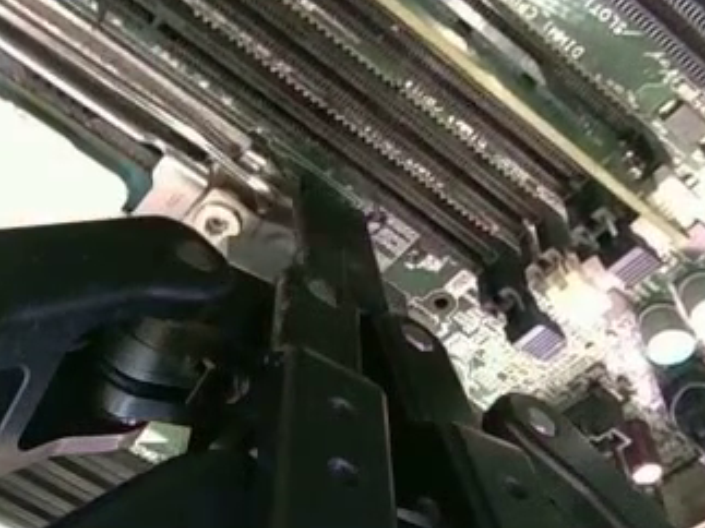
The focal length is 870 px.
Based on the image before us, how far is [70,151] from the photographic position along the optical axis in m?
0.144

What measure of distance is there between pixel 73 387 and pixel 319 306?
0.113ft

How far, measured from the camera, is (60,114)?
14.1cm

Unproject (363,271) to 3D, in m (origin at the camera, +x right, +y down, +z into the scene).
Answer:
(0.001, 0.001, 0.138)

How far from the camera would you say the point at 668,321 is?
6.45 inches

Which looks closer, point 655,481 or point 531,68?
point 531,68

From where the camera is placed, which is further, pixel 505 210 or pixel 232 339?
pixel 505 210

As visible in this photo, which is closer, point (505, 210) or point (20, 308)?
point (20, 308)

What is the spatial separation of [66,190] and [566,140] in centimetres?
8.5

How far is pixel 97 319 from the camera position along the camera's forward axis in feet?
0.313

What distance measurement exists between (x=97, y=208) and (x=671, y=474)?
0.132 metres

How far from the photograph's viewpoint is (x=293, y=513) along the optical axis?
2.90 inches

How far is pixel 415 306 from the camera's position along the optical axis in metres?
0.170

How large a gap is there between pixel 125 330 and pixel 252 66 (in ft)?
0.184

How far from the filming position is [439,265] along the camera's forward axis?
16.5 cm

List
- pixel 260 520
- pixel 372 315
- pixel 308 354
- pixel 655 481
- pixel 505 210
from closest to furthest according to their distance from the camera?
pixel 260 520
pixel 308 354
pixel 372 315
pixel 505 210
pixel 655 481

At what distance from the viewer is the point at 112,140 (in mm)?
145

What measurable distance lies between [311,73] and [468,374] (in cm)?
7.2

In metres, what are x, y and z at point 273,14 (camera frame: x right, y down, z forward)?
(-0.013, -0.039, 0.136)

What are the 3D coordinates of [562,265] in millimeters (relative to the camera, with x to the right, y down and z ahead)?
(34, 0, 147)

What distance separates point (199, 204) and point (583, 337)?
0.079 meters

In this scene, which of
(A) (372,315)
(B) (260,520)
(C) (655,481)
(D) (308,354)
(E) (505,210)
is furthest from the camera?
(C) (655,481)

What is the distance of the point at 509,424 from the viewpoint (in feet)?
0.388
